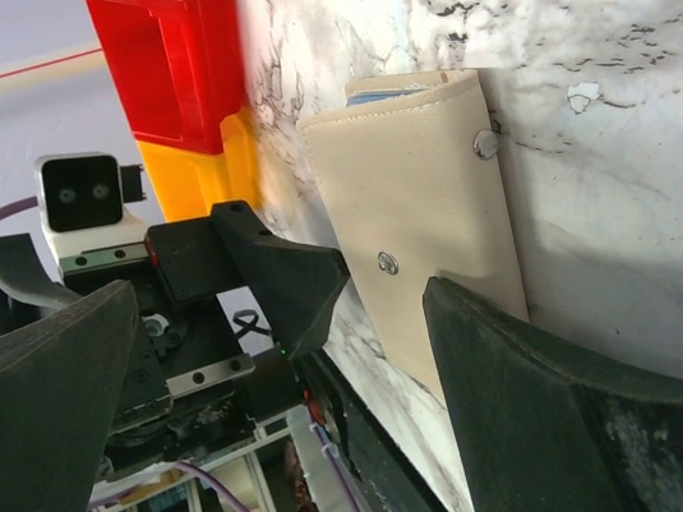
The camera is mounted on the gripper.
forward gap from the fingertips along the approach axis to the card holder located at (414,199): 0.4 inches
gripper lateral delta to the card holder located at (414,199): 1.5 inches right
